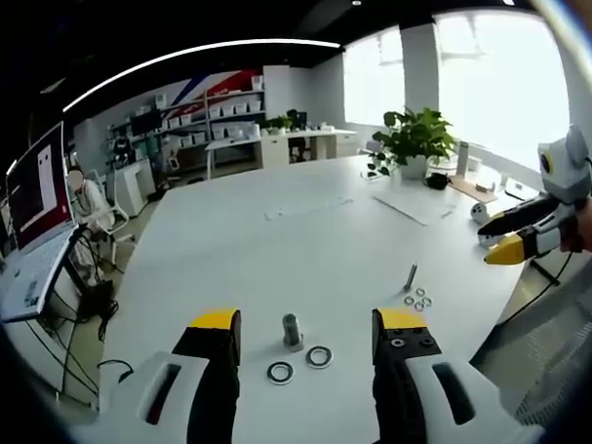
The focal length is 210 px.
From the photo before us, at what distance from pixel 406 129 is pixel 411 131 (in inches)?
1.04

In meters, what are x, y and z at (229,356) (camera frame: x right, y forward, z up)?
(-0.027, 0.066, -0.053)

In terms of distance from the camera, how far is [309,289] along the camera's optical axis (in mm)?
362

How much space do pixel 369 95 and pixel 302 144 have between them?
1802 millimetres

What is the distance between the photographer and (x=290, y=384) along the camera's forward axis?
0.208 m

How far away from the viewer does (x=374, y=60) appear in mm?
2792

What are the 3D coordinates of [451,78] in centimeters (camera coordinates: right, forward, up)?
(198.9, 159.7, 186.4)

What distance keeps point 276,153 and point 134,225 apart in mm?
2549

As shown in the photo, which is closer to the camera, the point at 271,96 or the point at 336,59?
the point at 336,59

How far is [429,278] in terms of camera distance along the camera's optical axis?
0.340 m

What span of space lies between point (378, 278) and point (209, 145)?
3.374 meters

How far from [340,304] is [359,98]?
4.359 meters

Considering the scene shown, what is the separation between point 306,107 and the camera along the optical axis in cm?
535.6

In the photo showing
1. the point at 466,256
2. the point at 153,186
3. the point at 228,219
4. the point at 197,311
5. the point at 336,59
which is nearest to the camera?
the point at 197,311

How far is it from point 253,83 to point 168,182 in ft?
11.518

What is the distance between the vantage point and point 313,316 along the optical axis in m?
0.308

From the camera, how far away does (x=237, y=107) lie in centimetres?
481.5

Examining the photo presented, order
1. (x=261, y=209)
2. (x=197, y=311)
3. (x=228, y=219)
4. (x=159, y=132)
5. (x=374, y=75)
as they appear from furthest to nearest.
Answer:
(x=159, y=132)
(x=374, y=75)
(x=261, y=209)
(x=228, y=219)
(x=197, y=311)

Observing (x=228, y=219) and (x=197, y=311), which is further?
(x=228, y=219)

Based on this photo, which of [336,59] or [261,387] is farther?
[336,59]

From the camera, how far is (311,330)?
285 mm

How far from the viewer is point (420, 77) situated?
197.5cm

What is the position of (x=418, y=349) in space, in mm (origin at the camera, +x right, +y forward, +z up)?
(50, 62, -53)
